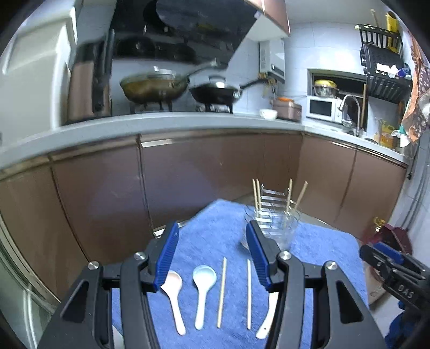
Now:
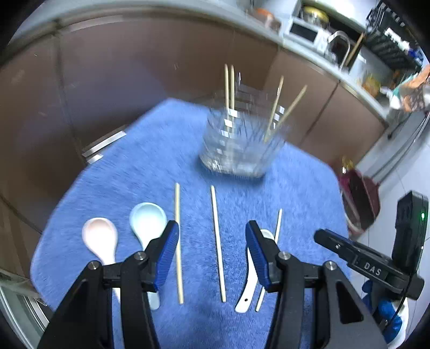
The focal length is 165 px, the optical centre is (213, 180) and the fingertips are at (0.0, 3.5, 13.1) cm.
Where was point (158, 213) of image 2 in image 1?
[211, 273]
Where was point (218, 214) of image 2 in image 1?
[251, 276]
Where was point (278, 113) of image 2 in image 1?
[291, 204]
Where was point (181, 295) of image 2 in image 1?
[219, 322]
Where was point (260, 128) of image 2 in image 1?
[282, 218]
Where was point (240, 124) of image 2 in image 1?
[267, 217]
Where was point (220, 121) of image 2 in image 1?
[252, 217]
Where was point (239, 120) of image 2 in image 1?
[265, 215]
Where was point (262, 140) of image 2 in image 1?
[284, 226]
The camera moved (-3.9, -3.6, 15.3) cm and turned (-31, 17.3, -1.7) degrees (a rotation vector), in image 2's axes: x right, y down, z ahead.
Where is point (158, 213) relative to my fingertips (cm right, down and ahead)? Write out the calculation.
Match in image 1: (211, 273)
Lens distortion: too large to triangulate
Depth by eye ≈ 22.6 cm
Right of the camera ≈ -7.8 cm
Down from the camera ≈ 4.7 cm
From the fingertips = (right, down, depth) - fingertips = (-7.8, 4.7, 22.6) - (0.0, 3.5, 13.1) = (-7.8, 1.2, 9.5) cm
Between the fingers? no
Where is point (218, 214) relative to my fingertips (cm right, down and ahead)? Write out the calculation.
Match in image 1: (251, 276)
Lens distortion: too large to triangulate
Depth by eye ≈ 27.0 cm
Right of the camera = (x - centre x) · depth / focal length = (218 - 213) · 27.0 / 165 = 0.8 cm
Down from the camera = (y - centre y) · depth / focal length = (214 - 180) · 27.0 / 165 = 5.6 cm
From the fingertips = (right, down, depth) - fingertips = (0.8, 5.6, 27.0) - (0.0, 3.5, 13.1) = (0.8, 2.1, 13.9) cm
Between the fingers? no
